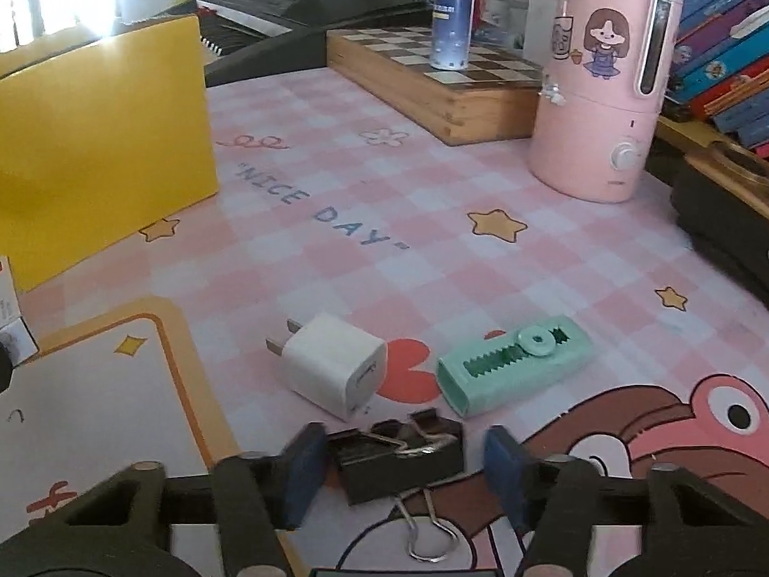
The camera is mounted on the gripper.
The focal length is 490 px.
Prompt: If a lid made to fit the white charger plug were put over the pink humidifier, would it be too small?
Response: Yes

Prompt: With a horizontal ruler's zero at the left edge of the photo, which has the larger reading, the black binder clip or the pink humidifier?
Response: The pink humidifier

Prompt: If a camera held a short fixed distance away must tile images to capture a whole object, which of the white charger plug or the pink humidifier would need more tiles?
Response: The pink humidifier

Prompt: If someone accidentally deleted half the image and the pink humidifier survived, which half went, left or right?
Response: Left

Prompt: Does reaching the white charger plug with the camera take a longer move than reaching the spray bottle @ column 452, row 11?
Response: No

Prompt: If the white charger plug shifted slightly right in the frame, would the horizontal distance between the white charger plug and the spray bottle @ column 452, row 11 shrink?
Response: Yes

